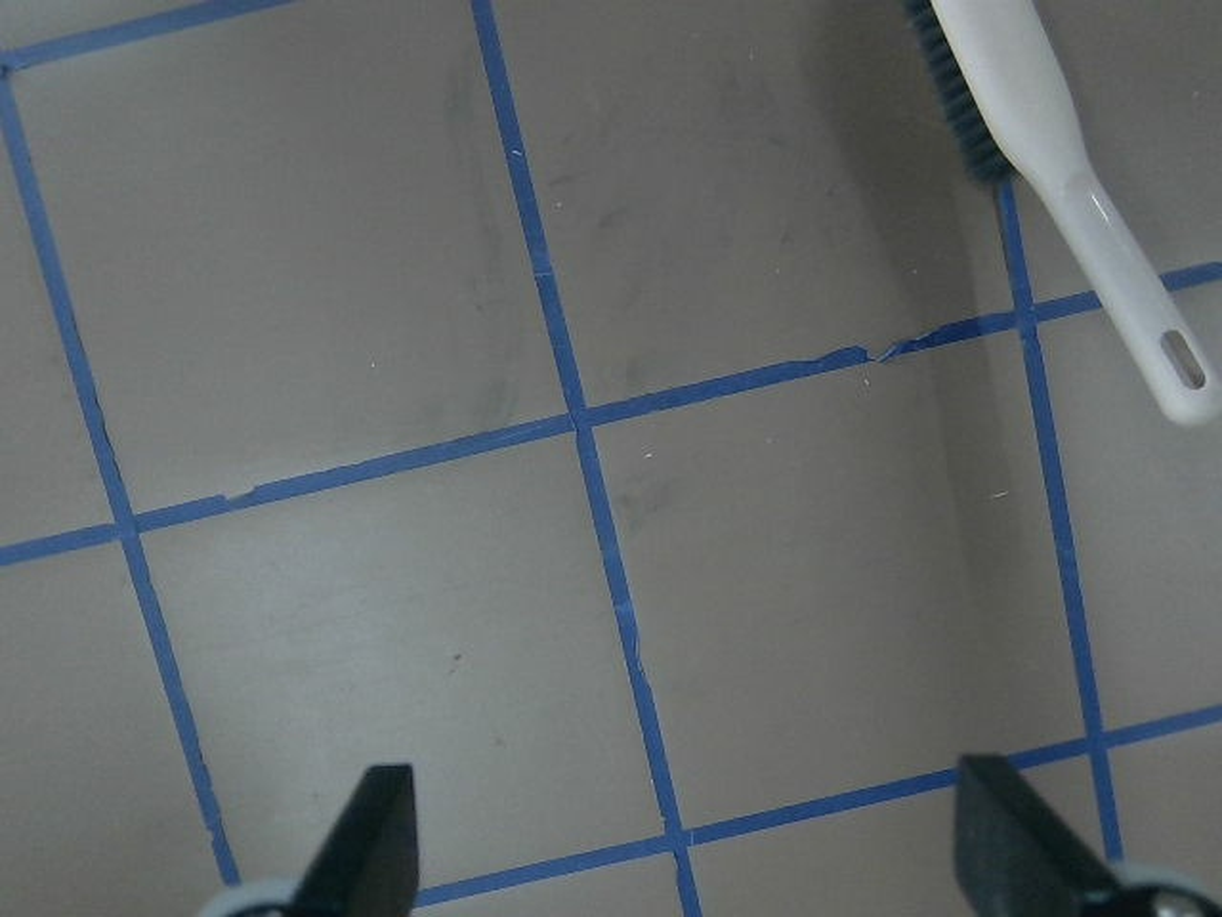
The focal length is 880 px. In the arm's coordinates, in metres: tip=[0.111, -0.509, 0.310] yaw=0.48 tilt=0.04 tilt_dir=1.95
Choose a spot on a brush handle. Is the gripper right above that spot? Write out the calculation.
Brush handle: pixel (1169, 354)
Going straight down, the gripper lands at: (637, 538)
Gap right in the image ≈ 0.231 m
Gap up in the image ≈ 0.089 m
Image right, in the arm's axes = (cos(yaw), sin(yaw)) = (cos(0.48), sin(0.48)) = (0.887, 0.462)
Image up, in the arm's axes = (-sin(yaw), cos(yaw)) = (-0.462, 0.887)
Move = gap right × image right + gap up × image up = 0.231 × (0.887, 0.462) + 0.089 × (-0.462, 0.887) = (0.164, 0.186) m
Goal = tip + move = (0.111, -0.509) + (0.164, 0.186) = (0.275, -0.323) m
Length of the move = √(0.164² + 0.186²) = 0.248 m
Lined up (within 0.02 m)? 0.248 ≥ 0.02, so no
